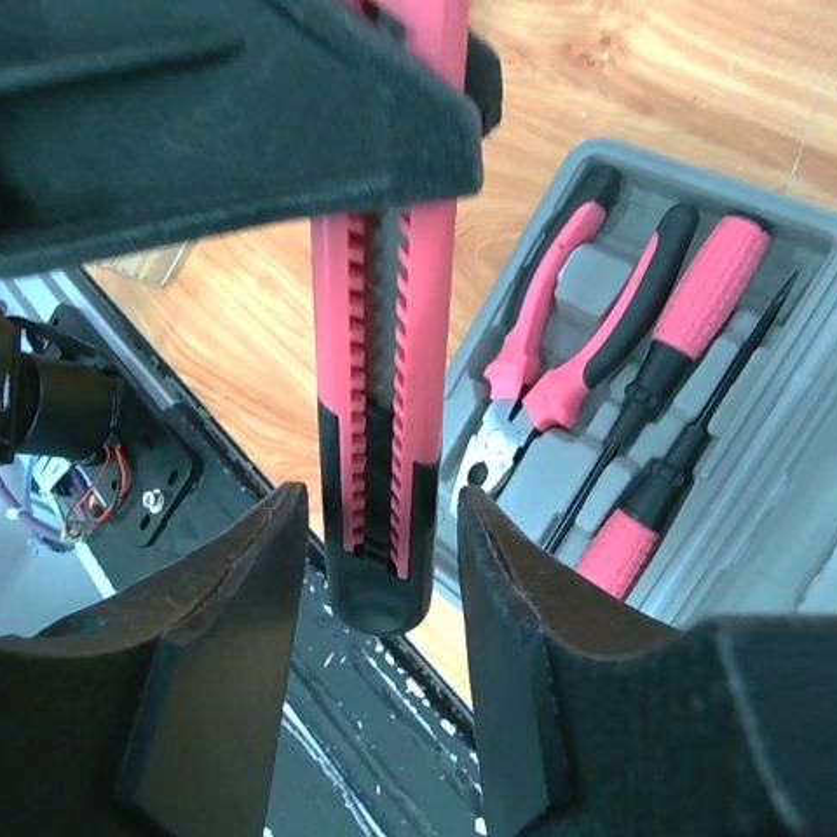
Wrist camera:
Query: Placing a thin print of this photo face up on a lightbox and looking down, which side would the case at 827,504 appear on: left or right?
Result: Right
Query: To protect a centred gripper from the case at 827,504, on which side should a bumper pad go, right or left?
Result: Right
